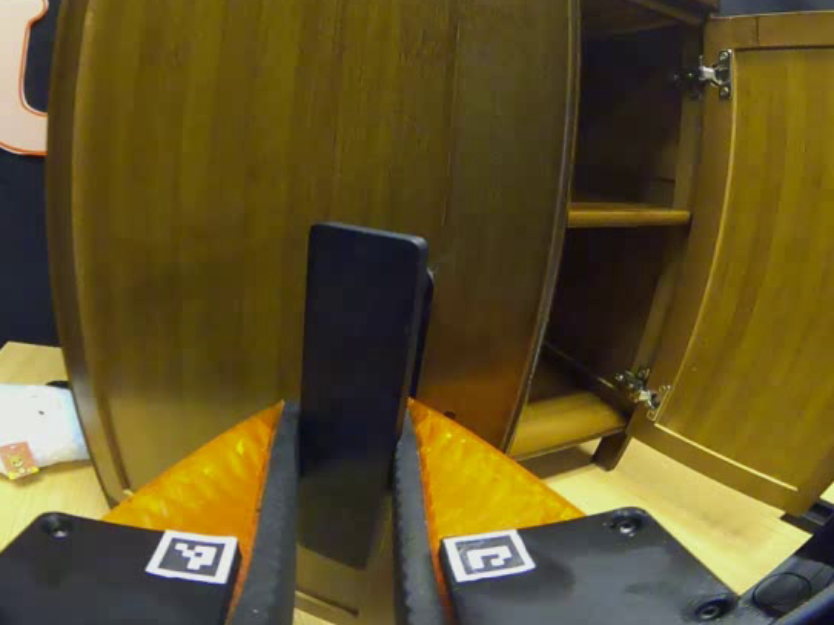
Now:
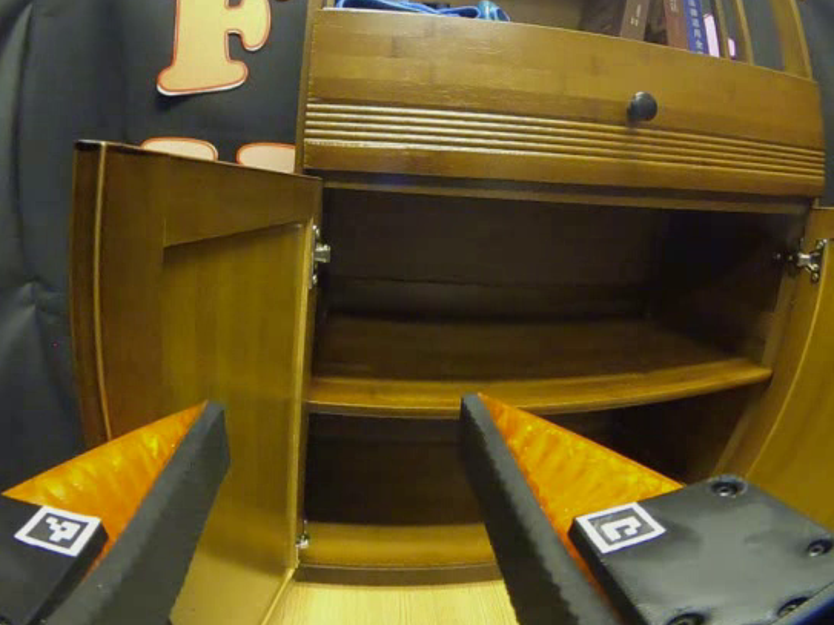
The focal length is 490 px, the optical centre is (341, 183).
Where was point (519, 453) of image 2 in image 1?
on the gripper
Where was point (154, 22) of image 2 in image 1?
out of view
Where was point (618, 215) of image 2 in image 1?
hidden
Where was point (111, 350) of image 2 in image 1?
moved
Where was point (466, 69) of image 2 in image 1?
out of view
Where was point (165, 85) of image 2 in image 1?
out of view
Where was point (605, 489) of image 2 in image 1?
on the gripper
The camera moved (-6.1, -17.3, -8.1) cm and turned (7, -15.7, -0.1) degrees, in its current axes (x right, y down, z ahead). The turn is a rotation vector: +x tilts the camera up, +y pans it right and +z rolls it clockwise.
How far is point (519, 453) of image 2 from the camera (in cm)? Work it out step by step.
Match in image 1: it moves with the camera, so can't triangulate
Depth by eye ≈ 10.3 cm
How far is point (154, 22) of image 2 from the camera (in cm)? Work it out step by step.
Match in image 1: out of view, so can't triangulate
Depth by eye ≈ 92.1 cm
